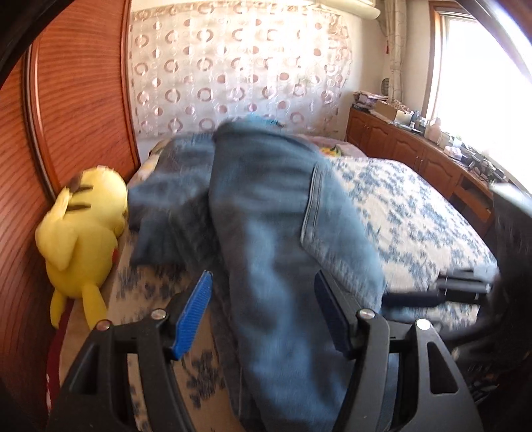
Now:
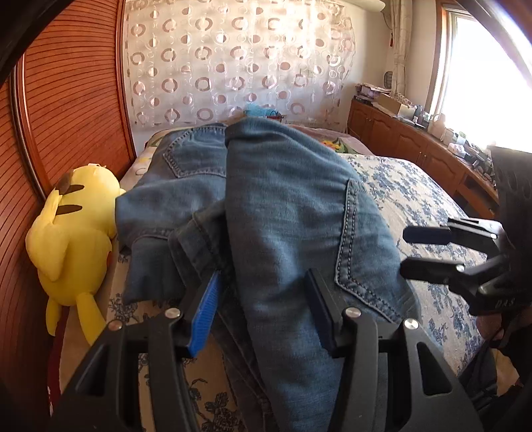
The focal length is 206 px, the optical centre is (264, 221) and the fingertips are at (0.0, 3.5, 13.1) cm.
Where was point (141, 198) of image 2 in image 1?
[150, 187]
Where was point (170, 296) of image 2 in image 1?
[170, 262]
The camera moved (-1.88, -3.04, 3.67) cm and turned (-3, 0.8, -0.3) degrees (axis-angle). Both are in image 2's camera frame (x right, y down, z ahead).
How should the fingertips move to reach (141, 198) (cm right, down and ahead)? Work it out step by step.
Match in image 1: (150, 187)
Lens distortion: too large to triangulate
Estimated depth ≈ 17.8 cm
Right of the camera ≈ -12.3 cm
Down from the camera ≈ -2.2 cm
Offset = (right, down, depth) − fingertips = (-12.3, -2.2, 17.8) − (0.0, 3.5, 13.1) = (-12.3, -5.7, 4.7) cm
Would the fingertips close on that exact spot? no
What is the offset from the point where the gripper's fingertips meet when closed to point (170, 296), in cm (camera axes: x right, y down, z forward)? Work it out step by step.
Match in image 1: (170, 262)
Lens distortion: too large to triangulate
Estimated depth ≈ 13.4 cm
Right of the camera ≈ -7.0 cm
Down from the camera ≈ 5.6 cm
Offset = (right, down, depth) − fingertips = (-7.0, 5.6, 13.4) − (0.0, 3.5, 13.1) = (-7.0, 2.1, 0.3) cm
Would the fingertips close on that exact spot? no
